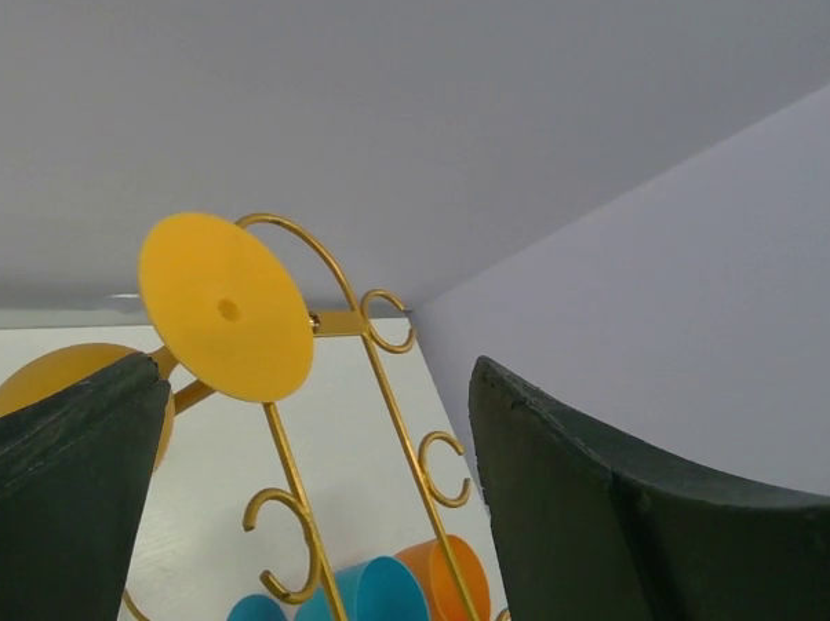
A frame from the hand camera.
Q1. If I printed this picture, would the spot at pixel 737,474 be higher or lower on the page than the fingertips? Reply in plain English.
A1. The spot at pixel 737,474 is lower in the picture.

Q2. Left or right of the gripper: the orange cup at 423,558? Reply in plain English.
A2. Hmm, right.

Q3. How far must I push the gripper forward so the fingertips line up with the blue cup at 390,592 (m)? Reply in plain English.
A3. 0.033 metres forward.

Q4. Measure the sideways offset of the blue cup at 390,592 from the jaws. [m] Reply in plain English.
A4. Maybe 0.050 metres right.

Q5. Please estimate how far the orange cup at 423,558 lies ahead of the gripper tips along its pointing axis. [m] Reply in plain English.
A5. Around 0.067 metres forward.

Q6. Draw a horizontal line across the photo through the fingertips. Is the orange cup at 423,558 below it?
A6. Yes.

